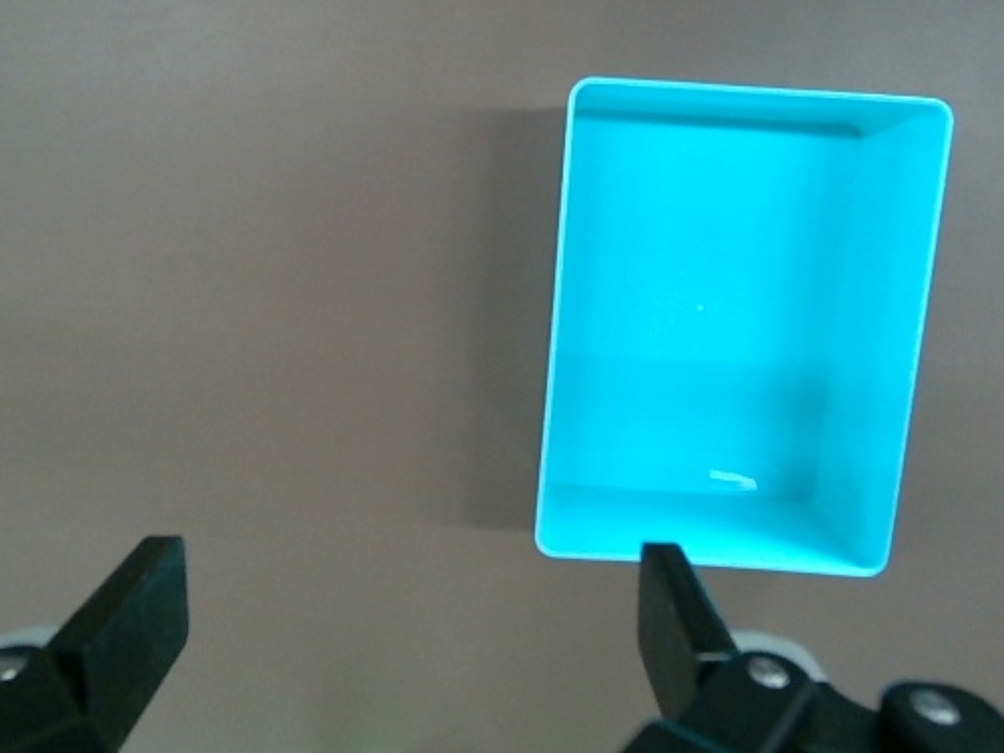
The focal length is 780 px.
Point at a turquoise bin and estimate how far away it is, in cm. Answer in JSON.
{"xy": [744, 253], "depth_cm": 59.4}
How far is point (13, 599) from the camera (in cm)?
64.4
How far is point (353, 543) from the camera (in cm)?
63.1
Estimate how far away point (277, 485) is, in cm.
62.6
